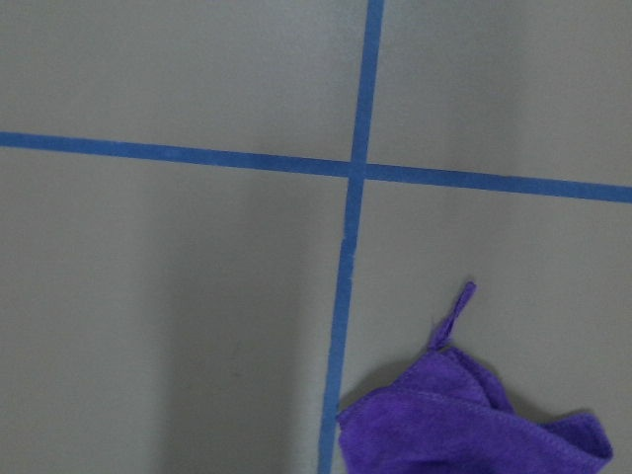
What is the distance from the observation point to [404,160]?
11.28 inches

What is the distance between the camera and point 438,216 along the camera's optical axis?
286 millimetres

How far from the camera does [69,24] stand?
299 millimetres

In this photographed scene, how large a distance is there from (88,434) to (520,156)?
332mm

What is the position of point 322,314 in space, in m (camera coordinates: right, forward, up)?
(0.003, 0.291, -0.050)

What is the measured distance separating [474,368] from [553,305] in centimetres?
6.3

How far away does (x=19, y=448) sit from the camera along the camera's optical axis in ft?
1.003

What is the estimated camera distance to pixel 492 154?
283 millimetres

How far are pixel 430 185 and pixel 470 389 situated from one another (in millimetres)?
125

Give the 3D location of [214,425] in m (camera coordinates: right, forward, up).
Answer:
(-0.067, 0.297, -0.123)

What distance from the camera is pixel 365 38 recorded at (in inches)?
11.29

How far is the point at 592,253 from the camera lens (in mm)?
280

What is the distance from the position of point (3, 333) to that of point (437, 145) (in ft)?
1.022

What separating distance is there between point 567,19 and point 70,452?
16.64 inches

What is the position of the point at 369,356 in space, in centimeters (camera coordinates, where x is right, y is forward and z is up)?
(3.3, 29.0, -7.7)

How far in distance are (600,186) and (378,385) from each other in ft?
0.606

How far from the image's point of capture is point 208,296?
29.6 centimetres

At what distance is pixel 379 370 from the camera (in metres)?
0.290
